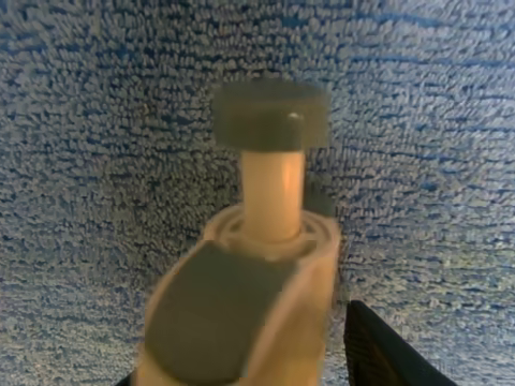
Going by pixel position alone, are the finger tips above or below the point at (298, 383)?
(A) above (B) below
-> A
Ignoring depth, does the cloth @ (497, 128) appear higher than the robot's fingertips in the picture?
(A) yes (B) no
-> A
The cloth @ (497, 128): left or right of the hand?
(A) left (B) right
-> B
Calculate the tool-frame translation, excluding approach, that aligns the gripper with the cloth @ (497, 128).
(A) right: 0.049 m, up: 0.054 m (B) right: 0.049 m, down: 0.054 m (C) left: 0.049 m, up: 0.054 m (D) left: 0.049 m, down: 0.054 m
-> A
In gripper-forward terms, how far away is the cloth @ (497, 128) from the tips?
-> 0.009 m
